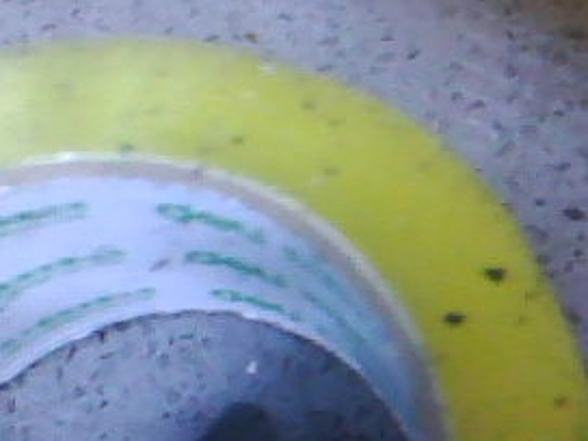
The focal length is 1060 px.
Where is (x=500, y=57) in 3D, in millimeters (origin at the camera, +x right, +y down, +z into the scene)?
(34, -27, 174)

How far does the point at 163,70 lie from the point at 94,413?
0.060 m

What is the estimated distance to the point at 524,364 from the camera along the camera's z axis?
0.104 m

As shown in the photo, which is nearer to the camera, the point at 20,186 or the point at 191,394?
the point at 20,186

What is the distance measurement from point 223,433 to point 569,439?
3.3 centimetres

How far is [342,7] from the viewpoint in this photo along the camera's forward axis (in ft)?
0.598

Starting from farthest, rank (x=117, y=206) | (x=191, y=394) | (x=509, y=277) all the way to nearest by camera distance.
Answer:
(x=191, y=394) → (x=117, y=206) → (x=509, y=277)

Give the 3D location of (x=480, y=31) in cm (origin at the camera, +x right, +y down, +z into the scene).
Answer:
(3.1, -3.2, 17.7)

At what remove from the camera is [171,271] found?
15.0 centimetres

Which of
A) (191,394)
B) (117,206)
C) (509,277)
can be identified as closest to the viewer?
(509,277)

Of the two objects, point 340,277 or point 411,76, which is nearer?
point 340,277

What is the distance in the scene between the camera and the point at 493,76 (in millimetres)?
173

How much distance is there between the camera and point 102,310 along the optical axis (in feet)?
0.529

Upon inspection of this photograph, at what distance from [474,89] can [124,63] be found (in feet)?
0.223

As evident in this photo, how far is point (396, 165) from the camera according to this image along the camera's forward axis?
0.115 meters

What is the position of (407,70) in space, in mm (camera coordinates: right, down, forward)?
(19, -25, 176)

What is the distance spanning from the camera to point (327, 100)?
12.0cm

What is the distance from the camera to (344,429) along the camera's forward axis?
0.154 m

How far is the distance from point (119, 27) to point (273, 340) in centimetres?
6.3

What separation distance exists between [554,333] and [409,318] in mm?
15

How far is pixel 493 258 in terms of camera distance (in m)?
0.109

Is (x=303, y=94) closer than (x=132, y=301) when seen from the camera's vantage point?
Yes
